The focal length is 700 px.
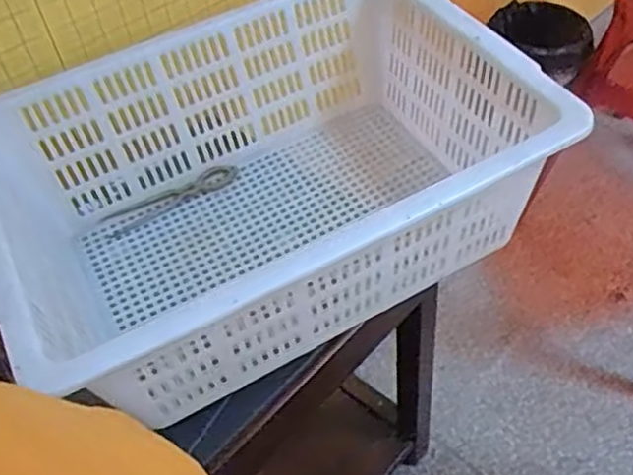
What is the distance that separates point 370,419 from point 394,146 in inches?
18.59

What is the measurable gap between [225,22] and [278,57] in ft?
0.284

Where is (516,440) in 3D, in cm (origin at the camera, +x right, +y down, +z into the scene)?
(34.8, 35.3, 120.0)

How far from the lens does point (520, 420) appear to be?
1.226 metres

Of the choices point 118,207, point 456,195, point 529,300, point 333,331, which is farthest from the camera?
point 529,300

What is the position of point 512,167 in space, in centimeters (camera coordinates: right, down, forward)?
(17.4, -6.2, 60.8)

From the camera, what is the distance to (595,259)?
146.7cm

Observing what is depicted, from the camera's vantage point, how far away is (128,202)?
91.2 cm

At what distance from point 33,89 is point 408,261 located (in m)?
0.456

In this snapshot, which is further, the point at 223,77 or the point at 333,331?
the point at 223,77

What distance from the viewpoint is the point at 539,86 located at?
681 mm

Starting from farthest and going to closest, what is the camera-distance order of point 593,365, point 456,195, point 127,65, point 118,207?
point 593,365
point 118,207
point 127,65
point 456,195

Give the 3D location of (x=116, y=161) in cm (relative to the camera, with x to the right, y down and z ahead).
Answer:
(-24.5, -9.3, 88.2)

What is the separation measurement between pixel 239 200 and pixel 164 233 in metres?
0.103

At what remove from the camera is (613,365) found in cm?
127.4

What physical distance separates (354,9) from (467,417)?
0.734 meters

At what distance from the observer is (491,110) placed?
30.00 inches

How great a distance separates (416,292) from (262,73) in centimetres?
35.4

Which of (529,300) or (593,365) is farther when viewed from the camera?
(529,300)

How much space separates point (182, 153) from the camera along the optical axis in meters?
0.919

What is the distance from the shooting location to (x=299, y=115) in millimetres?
949

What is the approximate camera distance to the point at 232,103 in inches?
35.62

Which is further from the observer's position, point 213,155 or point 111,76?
point 213,155
